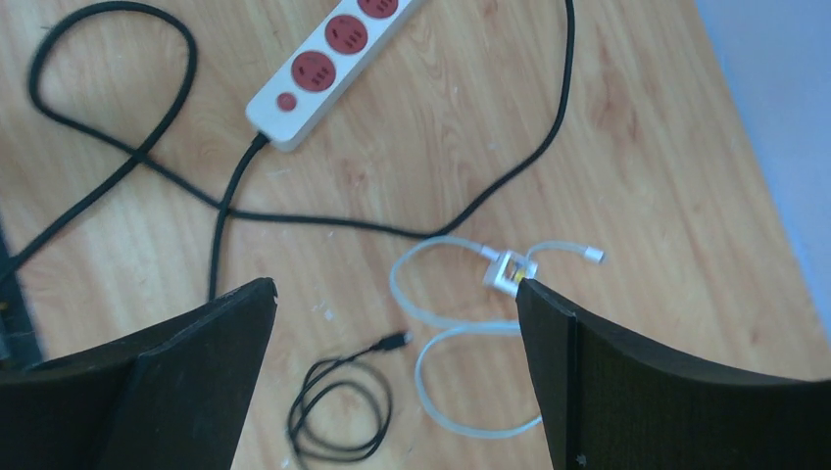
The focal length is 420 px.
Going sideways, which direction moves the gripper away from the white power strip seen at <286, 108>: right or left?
right

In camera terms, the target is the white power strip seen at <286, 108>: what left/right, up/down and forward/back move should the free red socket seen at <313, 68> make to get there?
0.020 m left; 0.036 m down; 0.007 m back

